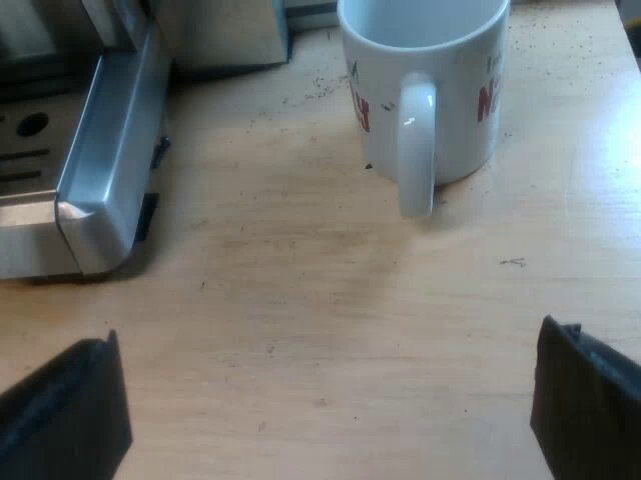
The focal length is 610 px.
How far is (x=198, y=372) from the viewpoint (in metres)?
0.31

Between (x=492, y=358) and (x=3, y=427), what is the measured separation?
0.790 feet

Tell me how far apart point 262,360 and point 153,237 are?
11.0 centimetres

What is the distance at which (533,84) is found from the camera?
0.38 metres

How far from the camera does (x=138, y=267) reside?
35.1 cm

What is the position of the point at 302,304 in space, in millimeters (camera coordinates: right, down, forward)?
(-14, 28, 318)

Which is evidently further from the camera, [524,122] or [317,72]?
[317,72]

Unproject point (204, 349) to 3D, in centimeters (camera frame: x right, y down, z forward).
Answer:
(-6.4, 5.1, 31.3)

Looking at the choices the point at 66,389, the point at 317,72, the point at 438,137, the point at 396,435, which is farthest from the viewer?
the point at 317,72

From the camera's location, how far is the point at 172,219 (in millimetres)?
366

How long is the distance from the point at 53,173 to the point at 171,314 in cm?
9.4

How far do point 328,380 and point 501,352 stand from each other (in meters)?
0.08

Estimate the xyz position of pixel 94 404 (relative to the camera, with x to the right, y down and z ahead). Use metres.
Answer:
(-0.036, 0.023, 0.094)

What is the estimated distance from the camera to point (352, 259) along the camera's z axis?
329 millimetres

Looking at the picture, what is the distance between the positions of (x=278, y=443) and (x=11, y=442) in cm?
21.7

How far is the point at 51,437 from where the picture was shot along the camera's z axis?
0.08 metres

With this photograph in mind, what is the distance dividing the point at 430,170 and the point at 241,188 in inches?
5.25

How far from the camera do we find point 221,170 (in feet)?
1.26

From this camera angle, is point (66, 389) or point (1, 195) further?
point (1, 195)

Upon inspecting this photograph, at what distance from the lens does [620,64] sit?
376 millimetres

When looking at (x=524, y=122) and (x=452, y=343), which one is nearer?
(x=452, y=343)

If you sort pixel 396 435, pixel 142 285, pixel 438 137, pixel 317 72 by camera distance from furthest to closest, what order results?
pixel 317 72 > pixel 142 285 > pixel 438 137 > pixel 396 435

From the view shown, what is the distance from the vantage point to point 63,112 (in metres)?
0.35
